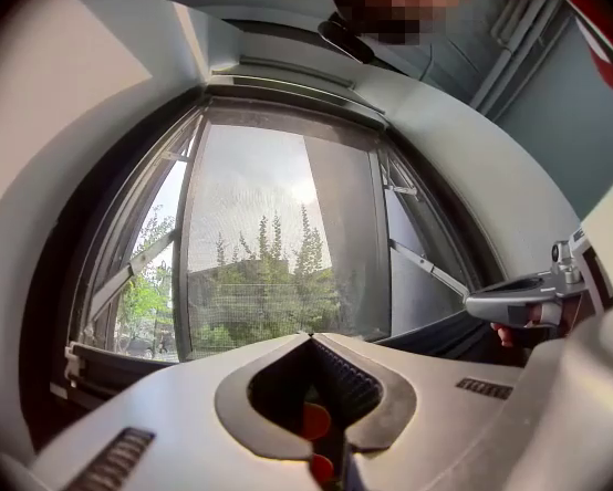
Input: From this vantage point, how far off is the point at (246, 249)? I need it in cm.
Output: I'd estimate 46.9 cm.
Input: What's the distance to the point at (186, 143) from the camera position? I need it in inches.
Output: Estimated at 15.1 in.
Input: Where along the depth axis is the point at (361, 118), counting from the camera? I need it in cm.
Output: It's 55.6 cm away.
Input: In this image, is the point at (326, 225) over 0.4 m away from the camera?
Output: yep
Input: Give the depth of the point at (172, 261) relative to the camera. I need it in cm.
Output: Depth: 37.0 cm.
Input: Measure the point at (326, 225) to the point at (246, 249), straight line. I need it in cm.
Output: Straight line: 27.1 cm.
